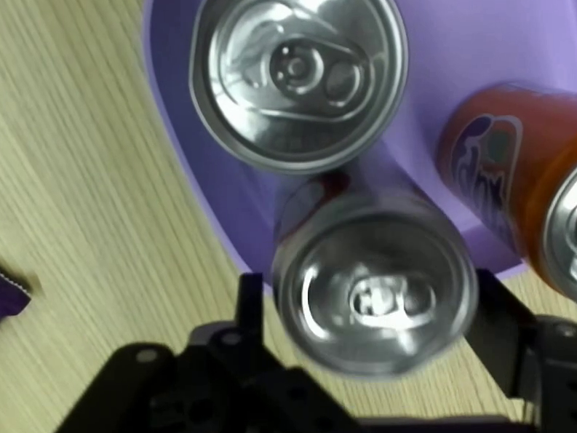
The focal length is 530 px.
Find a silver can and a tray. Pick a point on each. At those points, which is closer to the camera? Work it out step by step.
Silver can: at (299, 49), depth: about 13.4 cm
Tray: at (570, 38), depth: about 22.1 cm
Compare the depths: 13.4 < 22.1
Closer: silver can
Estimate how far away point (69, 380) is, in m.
0.299
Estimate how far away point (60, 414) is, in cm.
30.8
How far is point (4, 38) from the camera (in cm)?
23.5
